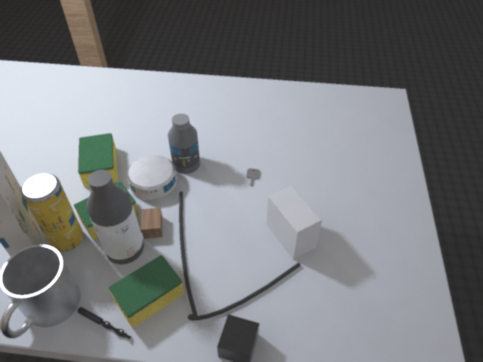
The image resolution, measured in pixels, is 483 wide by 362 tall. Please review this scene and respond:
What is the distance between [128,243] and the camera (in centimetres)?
64.8

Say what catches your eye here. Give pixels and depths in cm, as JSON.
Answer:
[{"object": "sponge", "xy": [96, 156], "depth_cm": 78.2}]

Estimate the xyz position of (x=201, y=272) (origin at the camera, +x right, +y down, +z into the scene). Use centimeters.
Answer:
(-6.1, 14.1, 67.0)

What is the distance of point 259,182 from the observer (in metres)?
0.79

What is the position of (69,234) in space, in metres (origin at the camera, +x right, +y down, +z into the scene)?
(-0.265, 0.082, 0.668)

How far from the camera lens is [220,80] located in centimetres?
100.7

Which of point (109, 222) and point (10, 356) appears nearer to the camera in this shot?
point (109, 222)

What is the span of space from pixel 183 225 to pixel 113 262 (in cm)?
12.4

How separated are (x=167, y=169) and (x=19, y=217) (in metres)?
0.25

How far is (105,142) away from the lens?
807 millimetres

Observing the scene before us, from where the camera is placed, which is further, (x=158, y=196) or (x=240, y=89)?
(x=240, y=89)

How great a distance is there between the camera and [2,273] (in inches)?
22.43

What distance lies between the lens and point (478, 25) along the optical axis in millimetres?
2472

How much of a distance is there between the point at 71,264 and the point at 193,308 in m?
0.21

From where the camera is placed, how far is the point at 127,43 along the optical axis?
234.2 centimetres

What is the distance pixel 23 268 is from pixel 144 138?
35.3cm

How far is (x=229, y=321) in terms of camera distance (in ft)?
1.90
